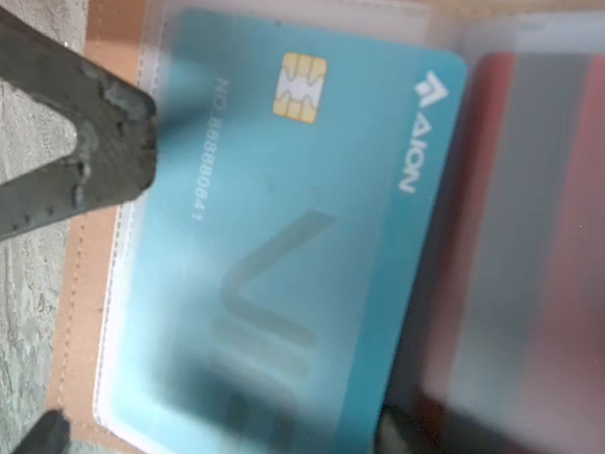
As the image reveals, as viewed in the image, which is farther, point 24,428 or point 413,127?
point 24,428

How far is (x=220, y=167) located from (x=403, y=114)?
1.34 inches

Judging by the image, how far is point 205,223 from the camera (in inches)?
3.84

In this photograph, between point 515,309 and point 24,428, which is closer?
point 515,309

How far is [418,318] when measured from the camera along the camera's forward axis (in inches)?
3.89

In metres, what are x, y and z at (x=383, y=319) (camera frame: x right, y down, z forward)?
(0.013, 0.014, 0.091)

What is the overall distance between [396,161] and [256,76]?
0.091ft

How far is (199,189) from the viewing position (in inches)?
3.79

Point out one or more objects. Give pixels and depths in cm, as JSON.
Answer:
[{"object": "teal credit card", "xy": [283, 251], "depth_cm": 9.4}]

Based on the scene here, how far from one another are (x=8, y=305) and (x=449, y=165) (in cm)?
25.4

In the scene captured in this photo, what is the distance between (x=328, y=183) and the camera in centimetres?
8.8

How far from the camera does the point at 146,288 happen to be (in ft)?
0.349

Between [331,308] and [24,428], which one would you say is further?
[24,428]

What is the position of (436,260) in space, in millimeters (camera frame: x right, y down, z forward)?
(23, 5, 96)

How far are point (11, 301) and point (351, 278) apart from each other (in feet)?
0.764

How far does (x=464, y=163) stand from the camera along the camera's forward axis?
9.1cm

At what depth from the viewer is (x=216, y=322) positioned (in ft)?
0.333

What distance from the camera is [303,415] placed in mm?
99
